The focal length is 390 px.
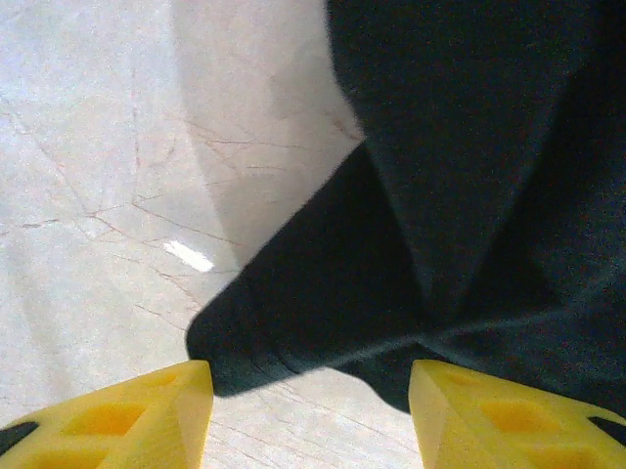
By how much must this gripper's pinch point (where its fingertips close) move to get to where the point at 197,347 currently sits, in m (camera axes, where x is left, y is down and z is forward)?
(0.030, -0.006, 0.008)

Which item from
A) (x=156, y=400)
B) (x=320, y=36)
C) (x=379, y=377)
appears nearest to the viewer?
(x=156, y=400)

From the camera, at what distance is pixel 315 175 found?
0.360 ft

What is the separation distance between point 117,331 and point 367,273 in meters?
0.092

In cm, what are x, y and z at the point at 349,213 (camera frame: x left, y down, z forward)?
(-1.0, -0.6, 9.5)

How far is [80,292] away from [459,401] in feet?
0.386

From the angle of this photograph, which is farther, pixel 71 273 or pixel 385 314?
pixel 71 273

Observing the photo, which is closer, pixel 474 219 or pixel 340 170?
pixel 474 219

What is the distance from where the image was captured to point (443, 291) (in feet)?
0.270

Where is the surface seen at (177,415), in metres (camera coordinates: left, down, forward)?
(0.024, 0.034, 0.072)

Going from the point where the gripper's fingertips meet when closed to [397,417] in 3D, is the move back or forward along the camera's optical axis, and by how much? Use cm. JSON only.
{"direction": "forward", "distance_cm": 4.4}

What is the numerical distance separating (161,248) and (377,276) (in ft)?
0.226

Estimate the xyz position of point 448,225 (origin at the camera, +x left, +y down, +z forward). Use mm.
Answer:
(-30, -2, 82)

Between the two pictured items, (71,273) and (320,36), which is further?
(71,273)

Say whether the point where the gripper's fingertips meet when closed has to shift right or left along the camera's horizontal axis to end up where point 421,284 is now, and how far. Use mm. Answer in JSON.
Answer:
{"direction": "right", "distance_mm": 24}

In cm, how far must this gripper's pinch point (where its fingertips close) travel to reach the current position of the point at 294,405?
5.1

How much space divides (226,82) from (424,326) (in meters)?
0.080

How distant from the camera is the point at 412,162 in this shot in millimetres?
83

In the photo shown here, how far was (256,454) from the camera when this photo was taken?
0.477 ft

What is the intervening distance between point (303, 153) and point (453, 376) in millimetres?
67

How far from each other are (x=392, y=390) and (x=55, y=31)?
14.3cm

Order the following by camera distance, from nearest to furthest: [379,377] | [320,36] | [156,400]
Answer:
[156,400] → [320,36] → [379,377]

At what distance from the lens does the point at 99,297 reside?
12.6cm

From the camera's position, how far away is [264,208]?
4.47 inches

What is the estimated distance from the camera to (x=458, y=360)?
108mm

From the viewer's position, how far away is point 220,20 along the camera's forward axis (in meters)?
0.098

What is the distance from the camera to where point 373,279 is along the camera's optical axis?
0.089m
